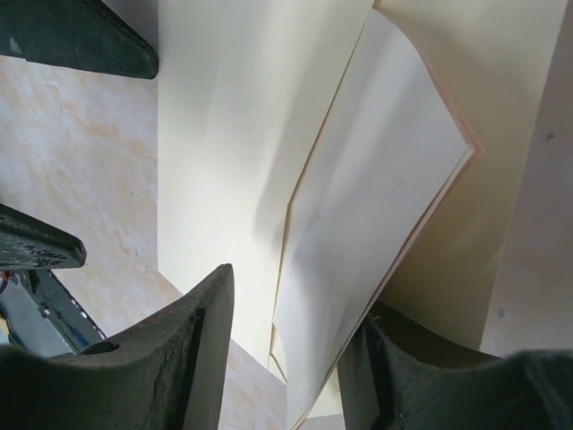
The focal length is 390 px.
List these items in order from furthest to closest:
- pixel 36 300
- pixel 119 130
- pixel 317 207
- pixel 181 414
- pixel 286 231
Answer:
pixel 36 300 > pixel 119 130 > pixel 286 231 > pixel 317 207 > pixel 181 414

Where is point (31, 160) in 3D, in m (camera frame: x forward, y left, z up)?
(0.318, 0.209, 0.044)

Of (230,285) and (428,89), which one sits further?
(230,285)

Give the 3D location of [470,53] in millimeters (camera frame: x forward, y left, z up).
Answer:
(93, -45, 39)

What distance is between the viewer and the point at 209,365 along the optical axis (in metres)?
0.099

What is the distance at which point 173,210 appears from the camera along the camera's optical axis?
0.687 feet

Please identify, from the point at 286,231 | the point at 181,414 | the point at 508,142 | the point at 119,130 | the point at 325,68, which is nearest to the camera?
the point at 181,414

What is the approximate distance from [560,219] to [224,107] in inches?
4.64

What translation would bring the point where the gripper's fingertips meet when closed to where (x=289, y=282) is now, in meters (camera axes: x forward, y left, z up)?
(0.018, -0.003, -0.008)

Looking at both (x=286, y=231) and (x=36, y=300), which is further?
(x=36, y=300)

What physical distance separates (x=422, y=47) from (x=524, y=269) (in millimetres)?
66

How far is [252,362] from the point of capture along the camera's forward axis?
0.223 meters

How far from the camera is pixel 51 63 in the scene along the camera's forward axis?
16.5 centimetres

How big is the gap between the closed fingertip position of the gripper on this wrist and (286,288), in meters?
0.024

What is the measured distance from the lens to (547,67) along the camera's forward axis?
0.084 metres

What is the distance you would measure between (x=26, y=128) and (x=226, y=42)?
0.239m

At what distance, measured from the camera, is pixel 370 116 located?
0.111m

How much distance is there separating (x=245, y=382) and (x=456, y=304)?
16.2 cm

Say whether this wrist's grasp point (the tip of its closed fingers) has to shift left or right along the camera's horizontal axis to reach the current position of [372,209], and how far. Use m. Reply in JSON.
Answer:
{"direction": "right", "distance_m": 0.027}

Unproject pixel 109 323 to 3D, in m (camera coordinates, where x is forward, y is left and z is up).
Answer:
(0.368, 0.168, -0.104)

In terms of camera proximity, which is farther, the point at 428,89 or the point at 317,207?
the point at 317,207

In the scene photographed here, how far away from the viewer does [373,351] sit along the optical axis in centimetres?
7.9

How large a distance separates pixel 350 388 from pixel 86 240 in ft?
0.918

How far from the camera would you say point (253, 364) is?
0.224 m

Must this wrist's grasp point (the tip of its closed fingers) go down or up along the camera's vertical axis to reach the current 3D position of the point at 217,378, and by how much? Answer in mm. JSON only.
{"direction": "down", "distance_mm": 25}

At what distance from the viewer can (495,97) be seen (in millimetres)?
93

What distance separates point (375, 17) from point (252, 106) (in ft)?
0.185
